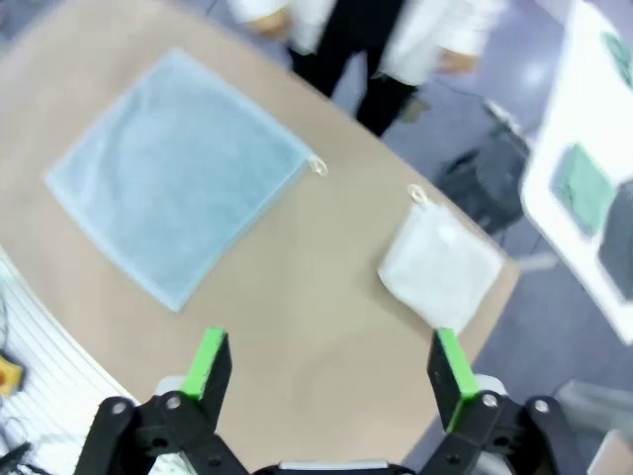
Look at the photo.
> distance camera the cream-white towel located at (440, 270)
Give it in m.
0.570 m
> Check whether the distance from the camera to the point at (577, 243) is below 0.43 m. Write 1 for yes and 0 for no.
0
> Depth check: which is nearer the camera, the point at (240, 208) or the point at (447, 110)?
the point at (240, 208)
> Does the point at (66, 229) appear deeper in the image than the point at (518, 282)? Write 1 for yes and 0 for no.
0
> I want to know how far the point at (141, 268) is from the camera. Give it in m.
0.512 m
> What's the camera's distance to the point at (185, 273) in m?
0.524 m
